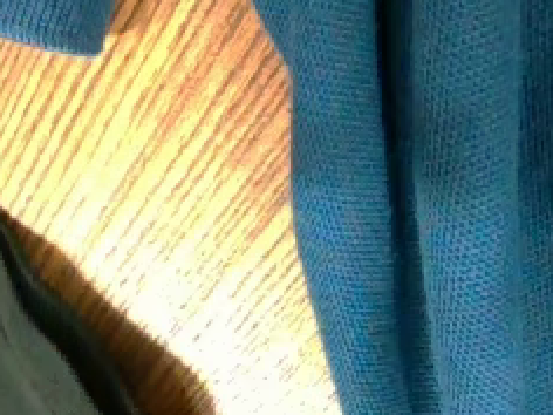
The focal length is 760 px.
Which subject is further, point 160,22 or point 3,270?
point 3,270

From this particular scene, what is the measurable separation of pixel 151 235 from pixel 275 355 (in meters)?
0.037

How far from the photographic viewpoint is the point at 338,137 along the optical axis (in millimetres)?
126

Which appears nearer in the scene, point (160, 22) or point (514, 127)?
point (514, 127)

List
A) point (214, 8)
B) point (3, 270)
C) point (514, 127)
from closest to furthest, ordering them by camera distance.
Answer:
point (514, 127), point (214, 8), point (3, 270)

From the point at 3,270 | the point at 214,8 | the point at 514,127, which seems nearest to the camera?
the point at 514,127

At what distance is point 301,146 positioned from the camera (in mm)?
130

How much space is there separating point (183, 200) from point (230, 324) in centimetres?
2.8

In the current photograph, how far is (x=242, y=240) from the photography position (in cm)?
15.6

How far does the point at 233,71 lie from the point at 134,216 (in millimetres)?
38

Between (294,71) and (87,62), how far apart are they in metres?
0.053

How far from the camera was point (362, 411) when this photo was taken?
0.141 metres

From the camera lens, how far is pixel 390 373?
0.139 m

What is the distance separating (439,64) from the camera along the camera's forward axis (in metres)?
0.119

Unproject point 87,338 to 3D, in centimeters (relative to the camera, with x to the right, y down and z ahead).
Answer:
(-4.4, 3.0, 17.0)

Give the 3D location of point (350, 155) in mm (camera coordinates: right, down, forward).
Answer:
(11, -8, 126)

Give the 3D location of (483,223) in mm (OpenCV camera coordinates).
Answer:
(31, 3, 122)

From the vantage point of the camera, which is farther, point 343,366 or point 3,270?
point 3,270

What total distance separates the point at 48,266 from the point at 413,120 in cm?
9.4

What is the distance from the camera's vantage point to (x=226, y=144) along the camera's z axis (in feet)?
0.504

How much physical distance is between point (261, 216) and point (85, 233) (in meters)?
0.042

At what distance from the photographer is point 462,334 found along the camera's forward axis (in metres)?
0.126

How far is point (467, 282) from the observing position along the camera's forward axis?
12.3cm
